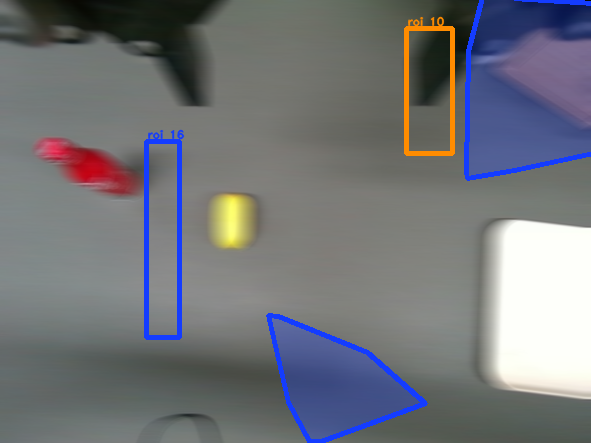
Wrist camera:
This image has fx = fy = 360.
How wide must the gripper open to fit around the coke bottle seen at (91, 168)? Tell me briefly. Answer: I'd say 5.1 centimetres.
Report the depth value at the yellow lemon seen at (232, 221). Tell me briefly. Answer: I'd estimate 53.1 centimetres.
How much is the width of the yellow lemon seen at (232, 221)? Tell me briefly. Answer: It's about 4.5 centimetres across.
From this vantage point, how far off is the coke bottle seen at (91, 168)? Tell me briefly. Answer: Maybe 45.8 centimetres.
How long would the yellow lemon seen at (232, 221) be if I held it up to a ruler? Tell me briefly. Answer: around 8.9 centimetres
